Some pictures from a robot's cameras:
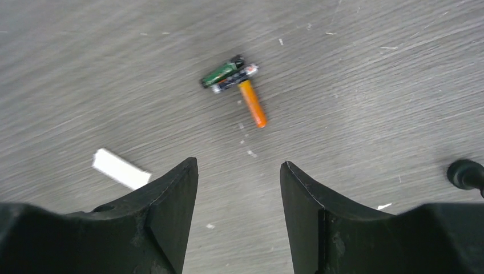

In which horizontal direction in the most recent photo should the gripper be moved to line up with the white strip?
Left.

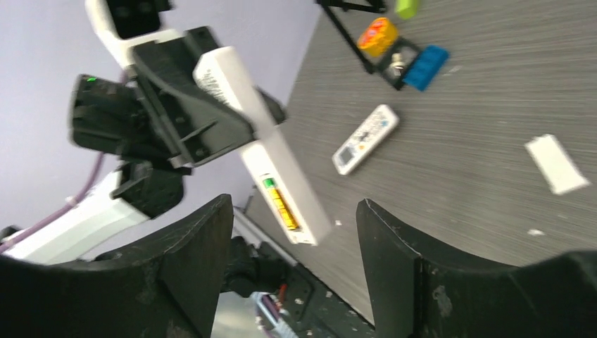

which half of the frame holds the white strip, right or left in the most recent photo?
Right.

